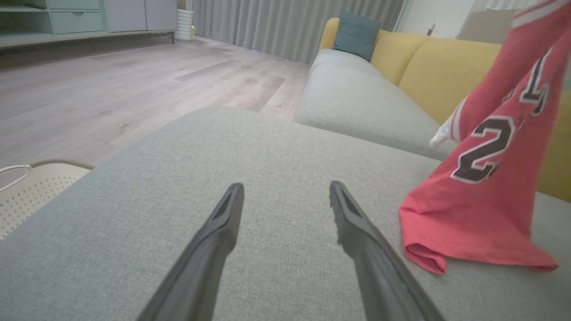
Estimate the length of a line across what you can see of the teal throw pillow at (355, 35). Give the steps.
Real size ≈ 42.2 cm
Edge pixels: (337, 30), (374, 41)
Apparent size = √((374 - 337)² + (41 - 30)²) = 39 px
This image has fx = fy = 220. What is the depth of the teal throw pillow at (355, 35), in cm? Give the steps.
Distance from the camera = focal length · real size / apparent size = 220 · 42.2 / 39 = 238.1 cm
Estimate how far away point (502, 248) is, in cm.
25.2
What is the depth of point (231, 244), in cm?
8.3
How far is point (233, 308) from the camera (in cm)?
17.5
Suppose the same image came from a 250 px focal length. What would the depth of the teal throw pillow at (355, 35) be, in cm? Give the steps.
Distance from the camera = focal length · real size / apparent size = 250 · 42.2 / 39 = 270.5 cm
